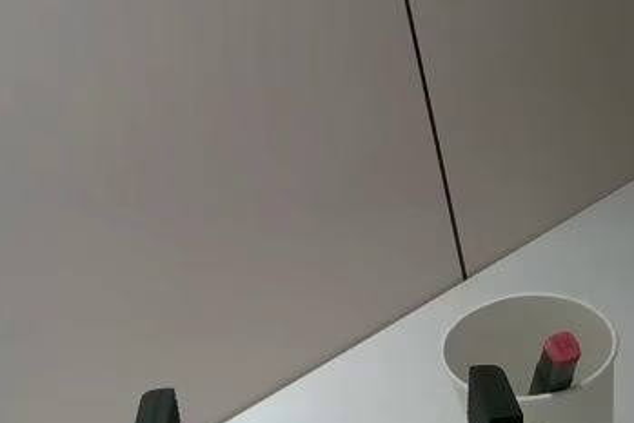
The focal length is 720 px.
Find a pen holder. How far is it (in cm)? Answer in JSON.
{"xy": [509, 324], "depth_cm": 38.7}
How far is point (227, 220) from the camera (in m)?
0.512
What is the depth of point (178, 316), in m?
0.507
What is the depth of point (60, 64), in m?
0.439
